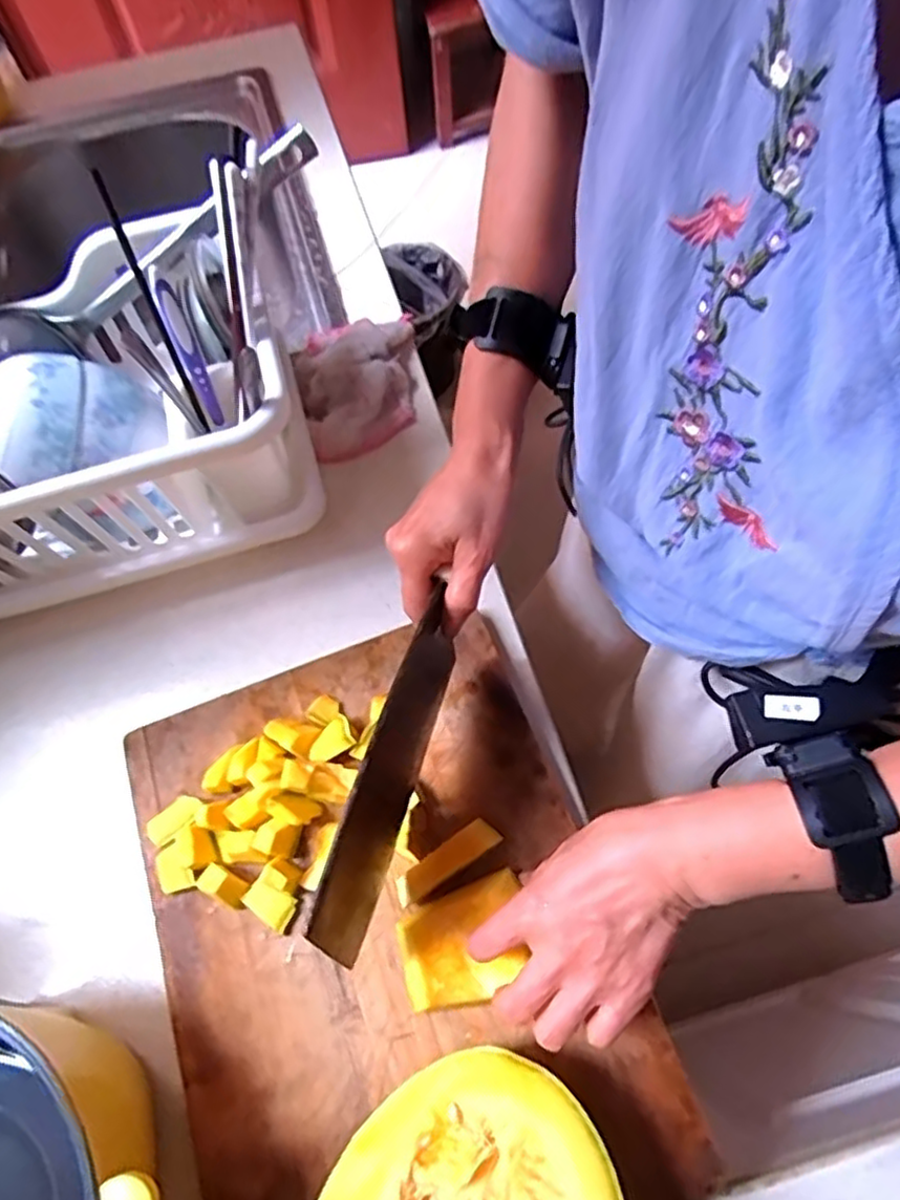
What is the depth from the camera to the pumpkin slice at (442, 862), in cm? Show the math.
Edge pixels: (398, 898), (492, 827)
Actual span parallel to the image plane ≈ 7.5 cm
Span in the image = √((492 − 398)² + (898 − 827)²) = 118 px
Focal length ≈ 700 px
Depth = focal length × actual span ÷ span in the image = 700 × 7.5 ÷ 118 = 44.5 cm
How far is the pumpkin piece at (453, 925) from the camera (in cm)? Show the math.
Edge pixels: (404, 975), (528, 952)
Actual span parallel to the image plane ≈ 7.4 cm
Span in the image = √((528 − 404)² + (975 − 952)²) = 126 px
Depth = focal length × actual span ÷ span in the image = 700 × 7.4 ÷ 126 = 41.1 cm
